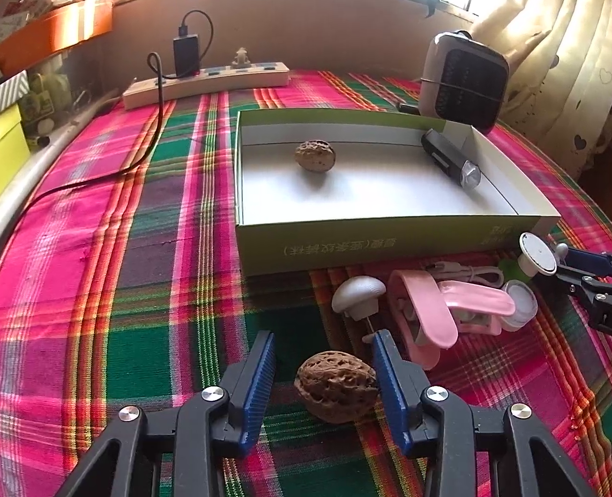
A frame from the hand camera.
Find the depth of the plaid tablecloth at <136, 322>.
I'd estimate 12.6 cm.

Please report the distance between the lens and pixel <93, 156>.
23.4 cm, roughly.

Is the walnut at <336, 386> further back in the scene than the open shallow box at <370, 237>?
No.

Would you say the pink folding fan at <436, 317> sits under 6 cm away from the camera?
No.

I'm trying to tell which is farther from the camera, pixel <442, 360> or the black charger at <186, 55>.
The black charger at <186, 55> is the more distant one.

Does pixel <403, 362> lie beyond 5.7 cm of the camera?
Yes.

